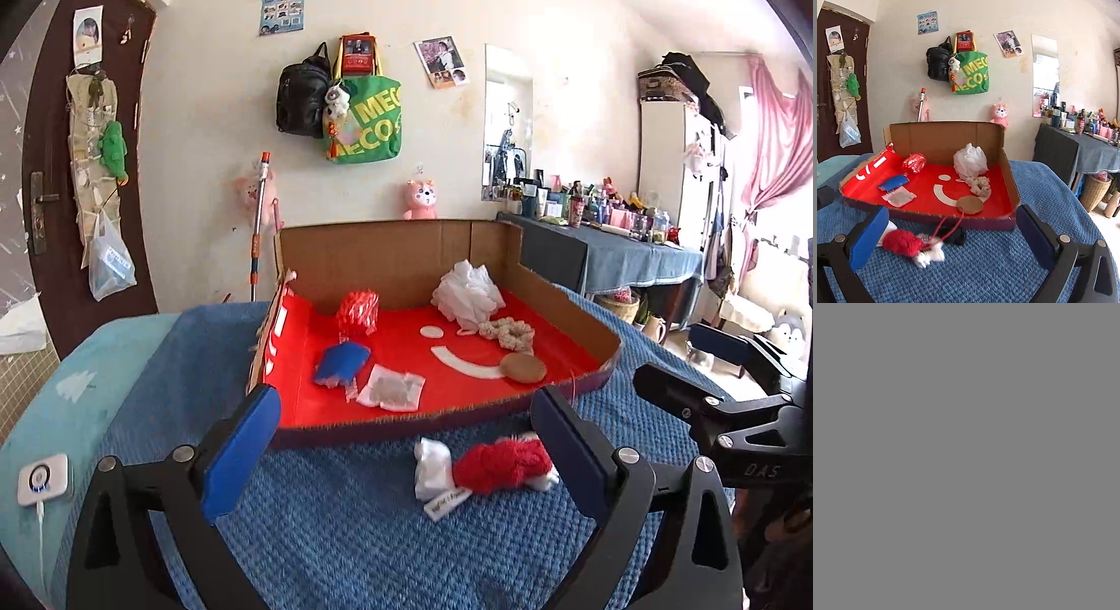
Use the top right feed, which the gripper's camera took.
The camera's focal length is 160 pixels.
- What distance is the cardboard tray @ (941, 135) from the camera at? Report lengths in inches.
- I'd say 17.9 in.
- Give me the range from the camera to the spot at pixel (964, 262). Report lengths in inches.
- Its depth is about 7.1 in.
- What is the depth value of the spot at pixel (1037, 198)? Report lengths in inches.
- The camera is 13.1 in from the spot at pixel (1037, 198).
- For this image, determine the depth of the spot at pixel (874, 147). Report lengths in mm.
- About 1591 mm from the camera.
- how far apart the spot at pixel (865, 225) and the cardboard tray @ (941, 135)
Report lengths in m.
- Approximately 0.397 m.
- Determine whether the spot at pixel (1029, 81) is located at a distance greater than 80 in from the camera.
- Nope
